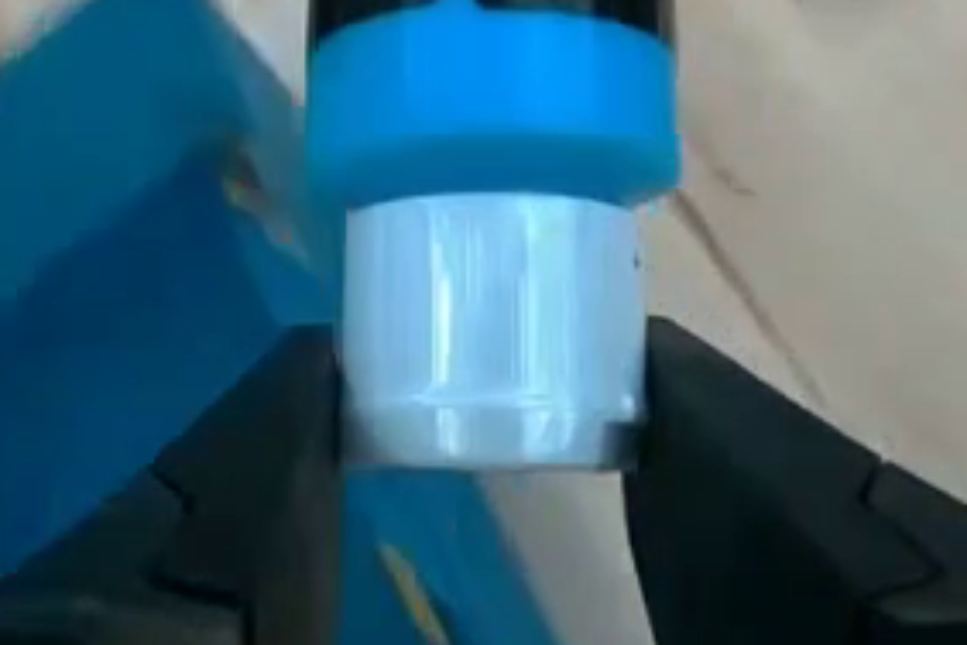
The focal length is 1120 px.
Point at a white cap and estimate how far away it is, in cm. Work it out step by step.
Pixel: (495, 276)
Opposite edges: (344, 332), (642, 332)
Size in pixels = 642 − 344 = 298 px
Physical size ≈ 2.5 cm
Distance = focal length × physical size ÷ size in pixels = 1120 × 2.5 ÷ 298 = 9.4 cm
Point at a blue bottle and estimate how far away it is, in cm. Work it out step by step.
Pixel: (495, 149)
Opposite edges: (313, 25), (670, 25)
Size in pixels = 670 − 313 = 357 px
Physical size ≈ 3.0 cm
Distance = focal length × physical size ÷ size in pixels = 1120 × 3.0 ÷ 357 = 9.4 cm
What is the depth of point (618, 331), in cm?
9.1
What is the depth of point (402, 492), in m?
0.281
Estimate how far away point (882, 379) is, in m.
0.241
